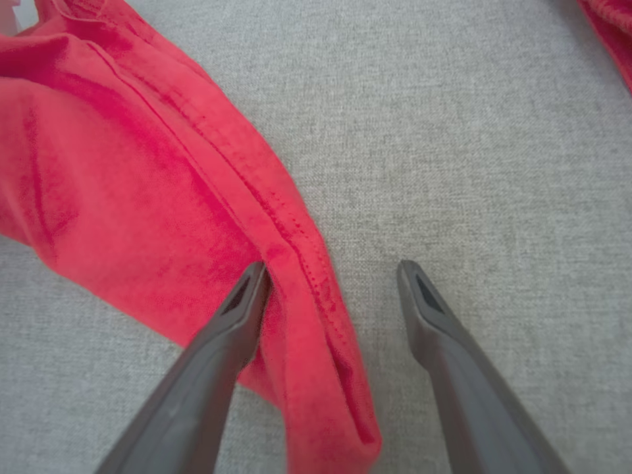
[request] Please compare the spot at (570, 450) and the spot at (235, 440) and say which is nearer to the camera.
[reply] The spot at (570, 450).
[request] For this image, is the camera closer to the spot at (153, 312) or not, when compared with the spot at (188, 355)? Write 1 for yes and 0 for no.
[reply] 0
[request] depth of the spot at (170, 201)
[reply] Approx. 0.118 m.
